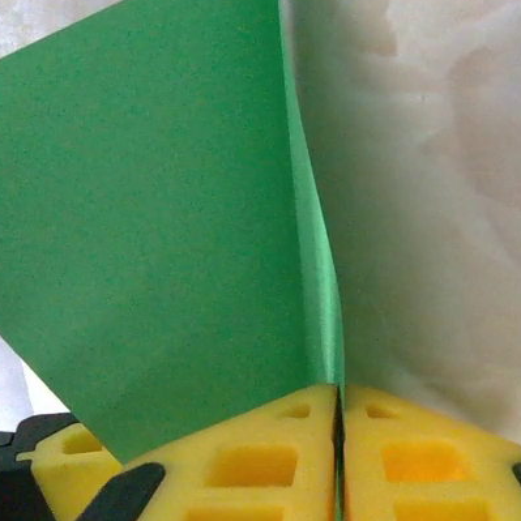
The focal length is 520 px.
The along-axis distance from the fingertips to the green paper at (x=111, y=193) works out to 14 mm.
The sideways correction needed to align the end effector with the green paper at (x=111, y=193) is 40 mm to the left.
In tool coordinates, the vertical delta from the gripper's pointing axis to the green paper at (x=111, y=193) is 37 mm up.
